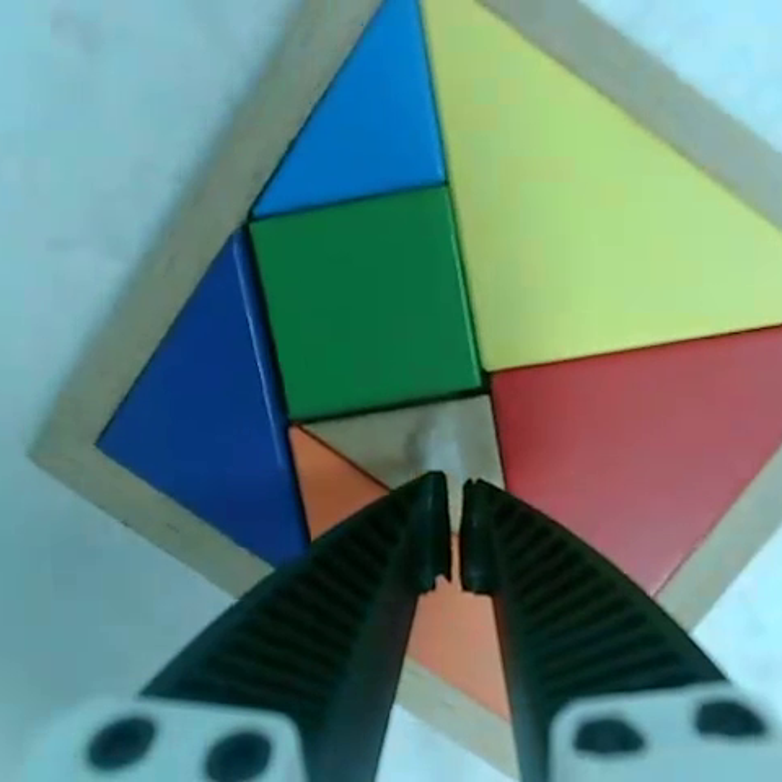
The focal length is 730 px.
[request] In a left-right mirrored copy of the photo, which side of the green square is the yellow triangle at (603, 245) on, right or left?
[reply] Left
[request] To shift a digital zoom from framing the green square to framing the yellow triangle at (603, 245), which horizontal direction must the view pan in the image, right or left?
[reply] Right
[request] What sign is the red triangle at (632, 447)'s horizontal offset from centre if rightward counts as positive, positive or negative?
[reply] Positive
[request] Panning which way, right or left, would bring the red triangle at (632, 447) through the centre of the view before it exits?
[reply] Right
